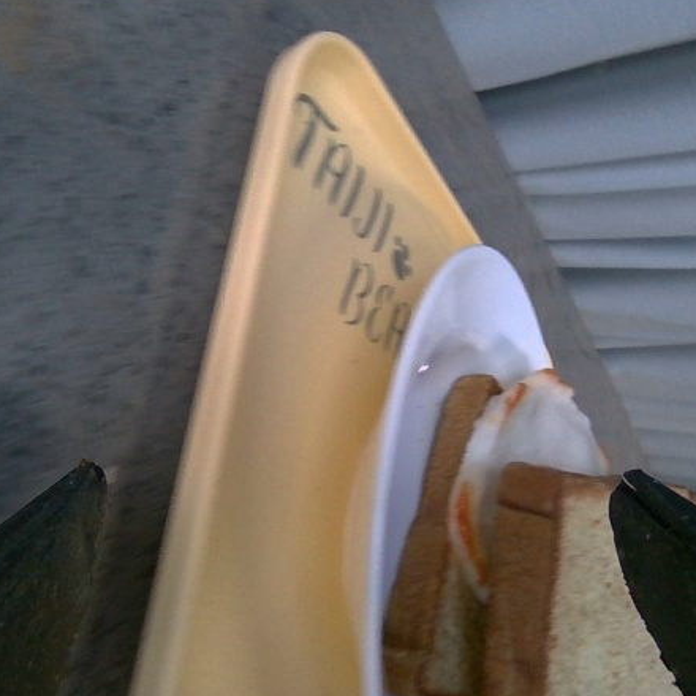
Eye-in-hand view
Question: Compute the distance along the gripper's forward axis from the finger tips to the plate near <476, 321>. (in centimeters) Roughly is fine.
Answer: 12 cm

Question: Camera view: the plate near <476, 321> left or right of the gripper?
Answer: right

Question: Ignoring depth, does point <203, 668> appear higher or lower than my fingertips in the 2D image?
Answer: lower

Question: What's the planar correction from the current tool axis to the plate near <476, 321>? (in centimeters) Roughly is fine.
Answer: 6 cm to the right and 3 cm down

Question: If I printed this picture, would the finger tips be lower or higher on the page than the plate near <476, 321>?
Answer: lower

